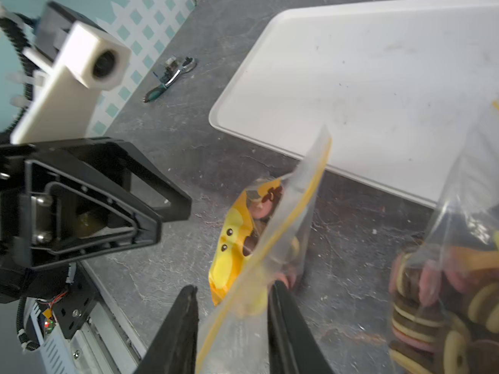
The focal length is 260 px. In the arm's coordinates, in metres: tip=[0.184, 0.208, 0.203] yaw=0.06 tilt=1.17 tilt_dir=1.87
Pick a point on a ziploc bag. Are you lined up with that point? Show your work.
Ziploc bag: pixel (495, 319)
Going straight down, the gripper lands at: (332, 342)
Gap right in the picture ≈ 0.108 m
Gap up in the picture ≈ 0.006 m
Picture right, in the arm's axes = (cos(yaw), sin(yaw)) = (cos(0.06), sin(0.06)) = (0.998, 0.060)
Picture up, in the arm's axes = (-sin(yaw), cos(yaw)) = (-0.060, 0.998)
Move = gap right × picture right + gap up × picture up = 0.108 × (0.998, 0.060) + 0.006 × (-0.060, 0.998) = (0.107, 0.012) m
Target = tip + move = (0.184, 0.208) + (0.107, 0.012) = (0.291, 0.220) m
Distance to move = √(0.107² + 0.012²) = 0.108 m
Lined up (within 0.02 m)? 0.108 ≥ 0.02, so no
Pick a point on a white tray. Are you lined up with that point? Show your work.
White tray: pixel (391, 70)
Going straight down, the gripper lands at: (332, 342)
Gap right in the picture ≈ 0.138 m
Gap up in the picture ≈ 0.273 m
Picture right, in the arm's axes = (cos(yaw), sin(yaw)) = (cos(0.06), sin(0.06)) = (0.998, 0.060)
Picture up, in the arm's axes = (-sin(yaw), cos(yaw)) = (-0.060, 0.998)
Move = gap right × picture right + gap up × picture up = 0.138 × (0.998, 0.060) + 0.273 × (-0.060, 0.998) = (0.121, 0.281) m
Target = tip + move = (0.184, 0.208) + (0.121, 0.281) = (0.305, 0.489) m
Distance to move = √(0.121² + 0.281²) = 0.306 m
Lined up (within 0.02 m)? 0.306 ≥ 0.02, so no
